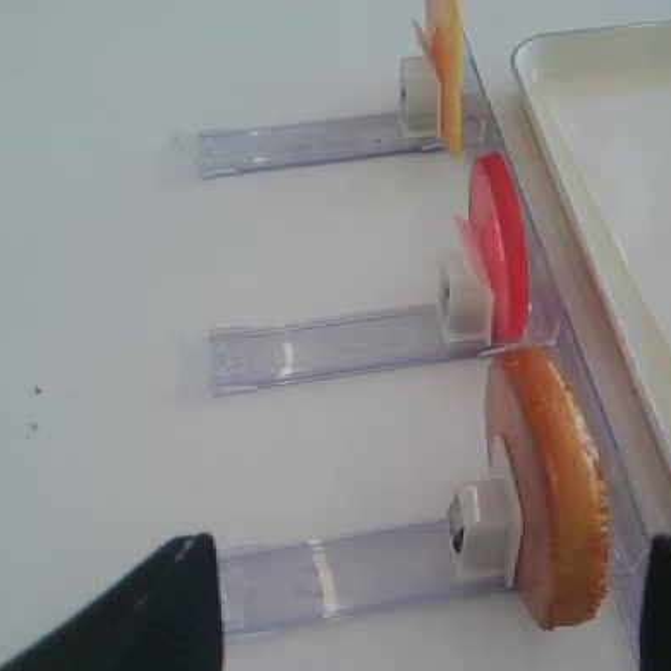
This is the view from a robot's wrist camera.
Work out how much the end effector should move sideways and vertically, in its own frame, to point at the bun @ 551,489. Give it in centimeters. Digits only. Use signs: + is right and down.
+3.9, +5.7
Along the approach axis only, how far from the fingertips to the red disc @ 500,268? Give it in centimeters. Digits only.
25.0
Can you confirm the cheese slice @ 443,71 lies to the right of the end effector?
Yes
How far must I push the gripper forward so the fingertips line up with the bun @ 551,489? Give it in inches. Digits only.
4.9
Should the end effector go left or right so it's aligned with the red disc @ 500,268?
right
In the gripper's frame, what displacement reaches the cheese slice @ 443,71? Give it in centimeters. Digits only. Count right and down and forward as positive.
+1.3, -5.6, +37.0
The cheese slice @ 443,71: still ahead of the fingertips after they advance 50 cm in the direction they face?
No
